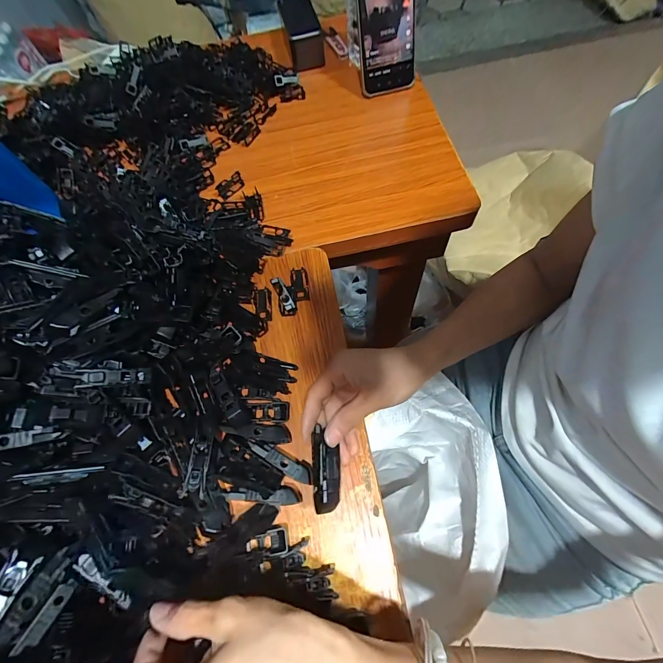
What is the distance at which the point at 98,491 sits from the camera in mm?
284

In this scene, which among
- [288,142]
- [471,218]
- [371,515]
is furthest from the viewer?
[288,142]

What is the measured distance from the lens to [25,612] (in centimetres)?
22.4

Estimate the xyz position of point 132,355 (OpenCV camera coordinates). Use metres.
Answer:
(-0.190, 0.023, 0.326)

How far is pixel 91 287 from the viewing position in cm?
32.6

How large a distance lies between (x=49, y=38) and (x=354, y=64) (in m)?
1.364

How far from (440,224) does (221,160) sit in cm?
32.1

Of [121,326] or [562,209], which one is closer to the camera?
[121,326]

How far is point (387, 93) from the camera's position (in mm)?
507

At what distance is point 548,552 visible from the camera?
13.73 inches

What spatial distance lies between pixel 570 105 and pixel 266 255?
180.7cm

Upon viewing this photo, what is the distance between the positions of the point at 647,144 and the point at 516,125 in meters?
1.635

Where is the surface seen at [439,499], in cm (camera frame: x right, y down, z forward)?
(13.5, 21.0, 42.6)

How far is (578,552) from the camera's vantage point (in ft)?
1.097

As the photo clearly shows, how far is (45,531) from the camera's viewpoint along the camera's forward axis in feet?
0.913

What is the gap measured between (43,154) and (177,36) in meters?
0.964

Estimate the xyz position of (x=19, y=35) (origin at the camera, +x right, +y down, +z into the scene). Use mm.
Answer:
(-978, -928, 1072)

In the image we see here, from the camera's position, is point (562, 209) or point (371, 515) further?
point (562, 209)

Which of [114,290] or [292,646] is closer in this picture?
[292,646]

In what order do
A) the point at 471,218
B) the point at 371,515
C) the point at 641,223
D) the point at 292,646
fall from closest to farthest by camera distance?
the point at 292,646
the point at 641,223
the point at 371,515
the point at 471,218

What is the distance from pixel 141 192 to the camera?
16.06 inches

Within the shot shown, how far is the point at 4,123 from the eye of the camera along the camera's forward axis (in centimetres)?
49.9

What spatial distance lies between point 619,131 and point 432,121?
0.921 feet
